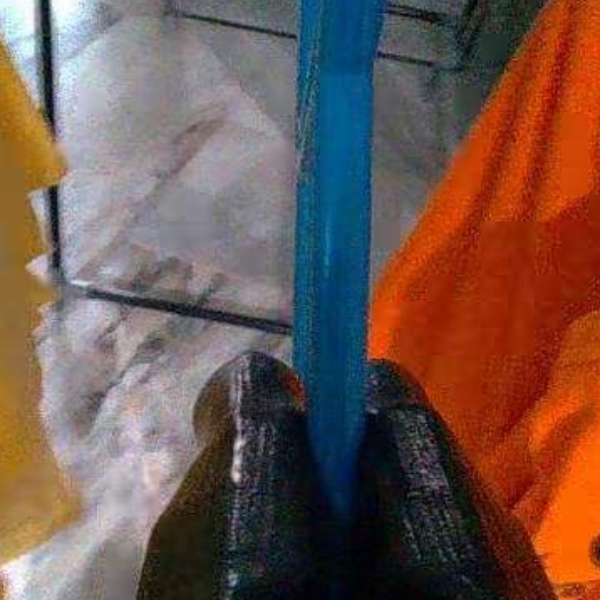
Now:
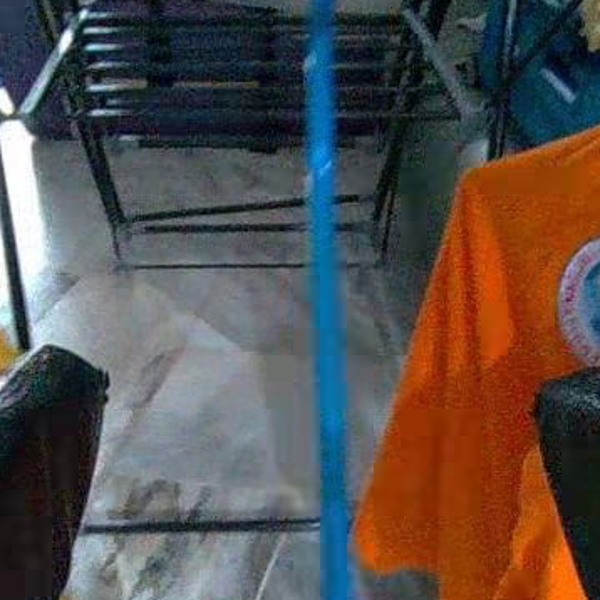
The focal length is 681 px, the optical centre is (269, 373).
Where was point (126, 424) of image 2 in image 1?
[149, 192]
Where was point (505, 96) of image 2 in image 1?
out of view
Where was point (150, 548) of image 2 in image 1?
[152, 325]
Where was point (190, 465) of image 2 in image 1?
[208, 248]
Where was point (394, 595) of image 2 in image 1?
hidden
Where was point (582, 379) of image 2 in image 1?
on the gripper
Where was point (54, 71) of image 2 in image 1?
out of view
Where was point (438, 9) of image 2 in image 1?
out of view
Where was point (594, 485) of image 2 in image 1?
on the gripper
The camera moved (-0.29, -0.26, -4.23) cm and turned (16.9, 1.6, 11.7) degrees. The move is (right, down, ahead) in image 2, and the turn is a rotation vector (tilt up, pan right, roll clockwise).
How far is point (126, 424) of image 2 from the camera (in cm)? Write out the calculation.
Match in image 1: (149, 192)
Lens distortion: small
Corrected for the turn = (149, 192) rotated by (-16.9, -1.6, -11.7) degrees = (120, 424)
Disparity in x = 120 − 126 = -6 px, too small to triangulate
Depth ≈ 109.3 cm
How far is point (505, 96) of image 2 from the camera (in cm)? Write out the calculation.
Match in image 1: out of view, so can't triangulate
Depth ≈ 71.2 cm
